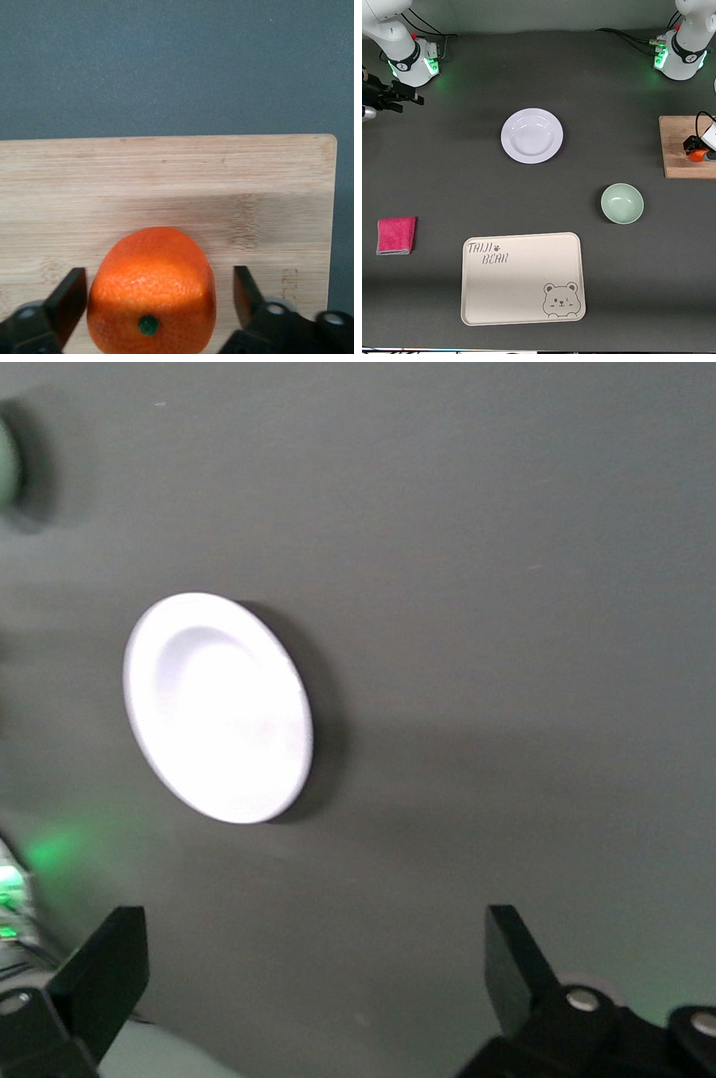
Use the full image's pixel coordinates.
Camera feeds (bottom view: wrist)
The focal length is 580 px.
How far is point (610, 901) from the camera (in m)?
0.424
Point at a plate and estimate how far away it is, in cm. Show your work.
Pixel: (220, 710)
Edges: (164, 599), (274, 819)
Span in the image = √((274 − 164)² + (819 − 599)²) = 246 px
True span ≈ 22.2 cm
Distance from the camera = focal length × true span / span in the image = 580 × 22.2 / 246 = 52.3 cm
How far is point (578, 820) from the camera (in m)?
0.419
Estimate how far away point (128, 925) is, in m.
0.141
